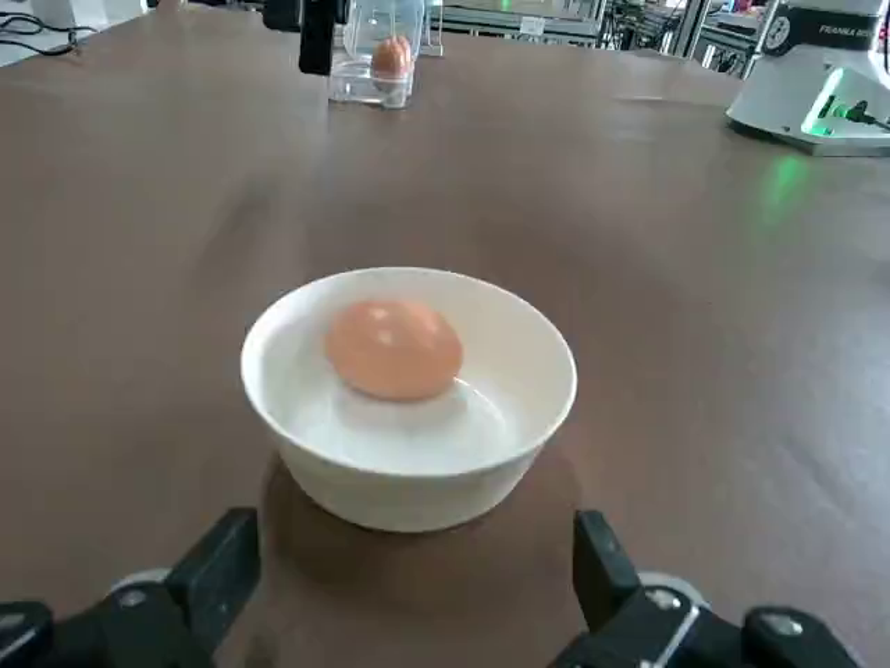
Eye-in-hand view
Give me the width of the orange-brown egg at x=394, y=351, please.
5.4 centimeters
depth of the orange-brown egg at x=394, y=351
20.8 centimeters
